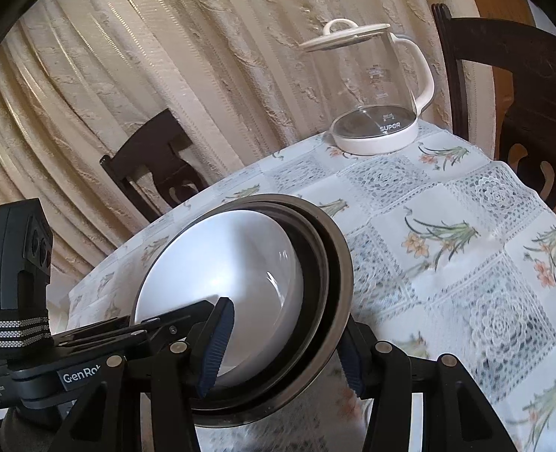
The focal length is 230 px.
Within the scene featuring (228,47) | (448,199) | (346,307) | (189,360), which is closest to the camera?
(189,360)

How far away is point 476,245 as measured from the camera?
15.0 centimetres

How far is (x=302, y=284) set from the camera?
0.110 meters

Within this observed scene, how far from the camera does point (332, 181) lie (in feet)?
1.003

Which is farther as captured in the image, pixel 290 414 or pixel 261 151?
pixel 261 151

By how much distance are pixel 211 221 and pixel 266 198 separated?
4.3cm

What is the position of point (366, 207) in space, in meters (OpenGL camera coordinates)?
(0.099, 0.022, -0.245)

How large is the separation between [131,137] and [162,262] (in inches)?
25.87

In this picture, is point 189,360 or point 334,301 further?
point 334,301

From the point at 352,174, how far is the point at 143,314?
0.286m

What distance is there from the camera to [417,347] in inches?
4.99

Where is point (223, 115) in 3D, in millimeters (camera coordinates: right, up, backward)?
(-135, 273, -514)

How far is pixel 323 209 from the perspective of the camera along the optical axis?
27.4 cm

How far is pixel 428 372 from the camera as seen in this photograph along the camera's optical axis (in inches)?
2.24

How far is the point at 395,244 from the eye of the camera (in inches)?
7.71

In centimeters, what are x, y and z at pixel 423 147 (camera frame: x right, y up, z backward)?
(20.8, 11.8, -27.3)

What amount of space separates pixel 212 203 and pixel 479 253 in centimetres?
40.8

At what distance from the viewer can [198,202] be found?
43.8 cm

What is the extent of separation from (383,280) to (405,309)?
0.111 feet

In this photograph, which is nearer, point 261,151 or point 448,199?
point 448,199

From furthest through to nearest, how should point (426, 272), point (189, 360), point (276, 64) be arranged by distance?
point (276, 64) > point (426, 272) > point (189, 360)

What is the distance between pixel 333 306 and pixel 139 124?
0.759 m

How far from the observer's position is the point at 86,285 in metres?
0.495
